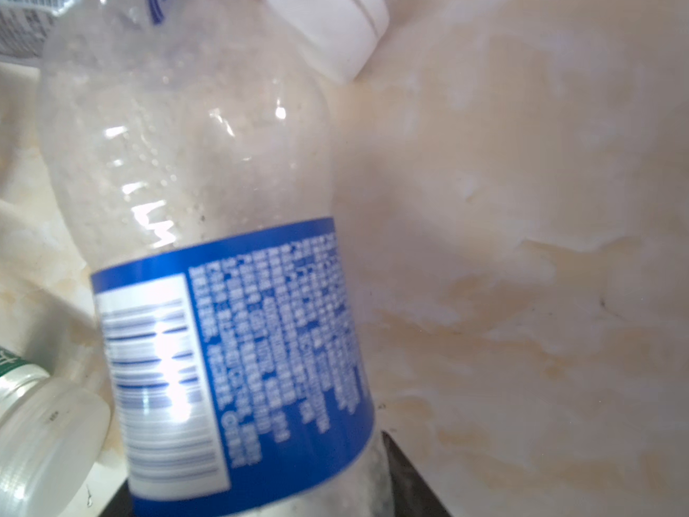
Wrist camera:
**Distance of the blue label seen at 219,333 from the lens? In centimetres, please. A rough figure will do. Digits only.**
5

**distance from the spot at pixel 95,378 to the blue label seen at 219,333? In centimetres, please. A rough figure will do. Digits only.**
10

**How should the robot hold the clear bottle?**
Grip it gently around the middle, since thin plastic can crush easily.

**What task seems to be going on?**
The gripper seems to be picking up or moving a plastic bottle, though the wider goal isn't clear.

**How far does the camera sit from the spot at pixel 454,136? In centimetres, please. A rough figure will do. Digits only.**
12

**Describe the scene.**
A clear plastic container with printed text and a barcode is seen close up over a pale, marbled tan surface. A whitish, translucent item sits at the lower left, and a white object is near the top. Part of something with printing on it shows in the top left corner.

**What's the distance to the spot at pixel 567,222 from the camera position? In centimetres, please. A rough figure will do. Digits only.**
12

